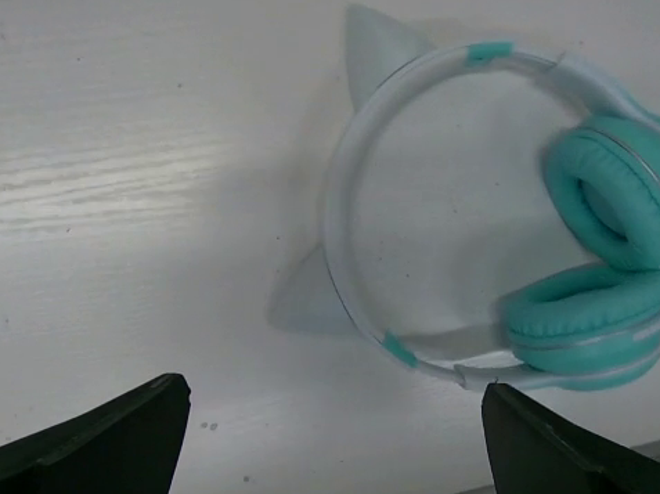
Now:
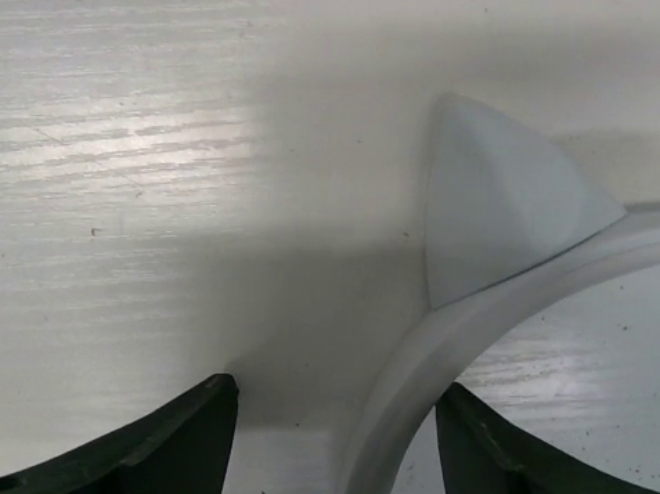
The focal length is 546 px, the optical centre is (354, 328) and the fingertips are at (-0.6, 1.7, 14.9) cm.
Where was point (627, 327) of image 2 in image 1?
[460, 125]
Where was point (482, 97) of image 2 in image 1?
[370, 6]
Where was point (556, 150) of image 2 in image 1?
[408, 26]
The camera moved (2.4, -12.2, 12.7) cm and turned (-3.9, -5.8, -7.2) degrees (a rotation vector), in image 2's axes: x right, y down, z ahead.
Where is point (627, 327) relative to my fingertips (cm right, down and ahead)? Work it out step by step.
Same point in image 1: (460, 125)
Lens distortion: small
Without the rotation = (460, 125) rotated by (3.9, 5.8, 7.2) degrees = (551, 95)
Shift in y = 95 − 327 = -232 px
Pixels from centre = 95 − 328 = -233 px
Depth = (focal length × move down − pixels from centre × move ahead) / shift = (546 × (-12.2) − (-233) × 12.7) / (-232) = (-6661.2 − (-2959.1)) / (-232) = -3702.1 / (-232) = 16.0 cm
Right of the camera = (x − centre x) × depth / focal length = (627 − 354) × 16.0 / 546 = 8.0 cm
Down from the camera = (y − centre y) × depth / focal length = (327 − 328) × 16.0 / 546 = 0.0 cm
From the fingertips = (right, down, depth) − fingertips = (8.0, 0.0, 16.0) − (-0.6, 1.7, 14.9) = (8.6, -1.7, 1.1) cm
Between the fingers? no
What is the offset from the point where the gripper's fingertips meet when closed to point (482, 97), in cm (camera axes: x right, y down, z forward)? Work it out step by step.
Same point in image 1: (370, 6)
Lens distortion: small
Without the rotation = (370, 6) rotated by (3.9, 5.8, 7.2) degrees = (473, -42)
Shift in y = -42 − 97 = -139 px
Pixels from centre = -42 − 328 = -370 px
Depth = (focal length × move down − pixels from centre × move ahead) / shift = (546 × (-12.2) − (-370) × 12.7) / (-139) = (-6661.2 − (-4699)) / (-139) = -1962.2 / (-139) = 14.1 cm
Right of the camera = (x − centre x) × depth / focal length = (482 − 354) × 14.1 / 546 = 3.3 cm
Down from the camera = (y − centre y) × depth / focal length = (97 − 328) × 14.1 / 546 = -6.0 cm
From the fingertips = (right, down, depth) − fingertips = (3.3, -6.0, 14.1) − (-0.6, 1.7, 14.9) = (3.9, -7.7, -0.8) cm
Between the fingers? no
